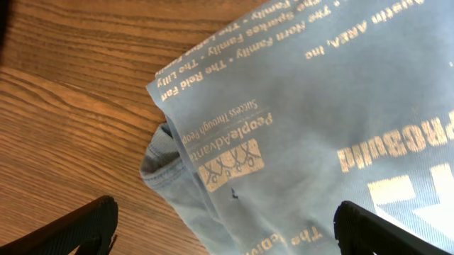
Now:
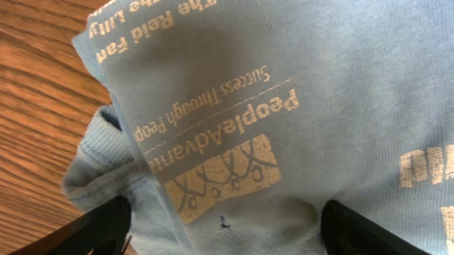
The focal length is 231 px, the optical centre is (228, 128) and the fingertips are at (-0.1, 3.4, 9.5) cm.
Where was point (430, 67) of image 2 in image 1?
[350, 99]
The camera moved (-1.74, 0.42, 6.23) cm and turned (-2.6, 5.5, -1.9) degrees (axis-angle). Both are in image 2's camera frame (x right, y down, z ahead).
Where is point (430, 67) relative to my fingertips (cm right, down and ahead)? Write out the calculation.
In image 1: (350, 99)
Lens distortion: small
Without the rotation = (350, 99) rotated by (2.6, -5.5, 1.9) degrees = (325, 93)
Shift in x = 325 − 430 = -105 px
Pixels from centre = 325 − 228 = 97 px
Depth = (focal length × move right − pixels from centre × move ahead) / shift = (231 × (-1.74) − 97 × 6.23) / (-105) = (-401.94 − 604.31) / (-105) = -1006.25 / (-105) = 9.6 cm
Right of the camera ≈ 8.6 cm
Down from the camera ≈ -2.6 cm
From the fingertips = (right, down, depth) − fingertips = (8.6, -2.6, 9.6) − (-0.1, 3.4, 9.5) = (8.7, -6.0, 0.1) cm
Between the fingers? no
